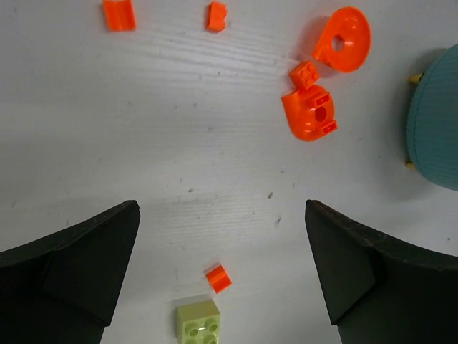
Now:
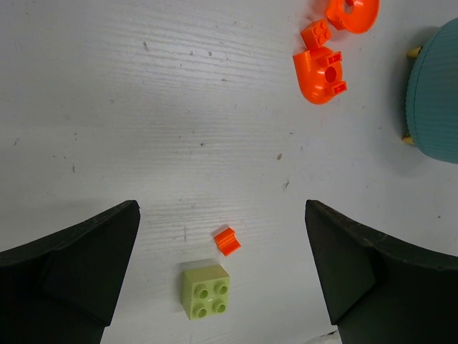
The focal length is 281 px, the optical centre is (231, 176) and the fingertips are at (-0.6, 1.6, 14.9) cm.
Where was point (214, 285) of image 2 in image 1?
[205, 323]
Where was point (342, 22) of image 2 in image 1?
[330, 63]
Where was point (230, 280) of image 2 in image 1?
[220, 318]
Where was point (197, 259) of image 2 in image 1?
[189, 296]
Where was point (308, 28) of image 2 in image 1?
[296, 70]
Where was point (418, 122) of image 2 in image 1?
[420, 147]
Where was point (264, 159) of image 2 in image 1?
[254, 199]
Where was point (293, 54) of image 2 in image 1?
[281, 96]
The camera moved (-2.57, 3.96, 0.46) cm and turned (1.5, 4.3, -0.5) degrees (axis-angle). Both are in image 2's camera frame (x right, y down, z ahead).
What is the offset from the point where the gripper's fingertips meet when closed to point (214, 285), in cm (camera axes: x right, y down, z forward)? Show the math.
Match in image 1: (205, 323)
Lens distortion: small
With the camera's turn undone = (205, 323) rotated by (-1.5, -4.3, 0.5) degrees = (182, 334)
Shift in y = 334 - 285 = 49 px
Pixels from centre = 334 - 176 = 158 px
Depth = (focal length * move down - pixels from centre * move ahead) / shift = (281 * 3.96 - 158 * 0.46) / 49 = (1112.76 - 72.68) / 49 = 1040.08 / 49 = 21.2 cm
Right of the camera = (x - centre x) * depth / focal length = (214 - 231) * 21.2 / 281 = -1.3 cm
Down from the camera = (y - centre y) * depth / focal length = (285 - 176) * 21.2 / 281 = 8.2 cm
Offset = (right, down, depth) - fingertips = (-1.3, 8.2, 21.2) - (-0.6, 1.6, 14.9) = (-0.7, 6.6, 6.3) cm
Would the fingertips close on that exact spot? no
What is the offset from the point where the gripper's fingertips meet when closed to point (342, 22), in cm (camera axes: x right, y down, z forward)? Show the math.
Match in image 1: (330, 63)
Lens distortion: small
With the camera's turn undone = (330, 63) rotated by (-1.5, -4.3, 0.5) degrees = (307, 75)
Shift in y = 75 - 22 = 53 px
Pixels from centre = 75 - 176 = -101 px
Depth = (focal length * move down - pixels from centre * move ahead) / shift = (281 * 3.96 - (-101) * 0.46) / 53 = (1112.76 - (-46.46)) / 53 = 1159.22 / 53 = 21.9 cm
Right of the camera: about 8.8 cm
Down from the camera: about -12.1 cm
Offset = (right, down, depth) - fingertips = (8.8, -12.1, 21.9) - (-0.6, 1.6, 14.9) = (9.4, -13.7, 7.0) cm
Would the fingertips close on that exact spot? no
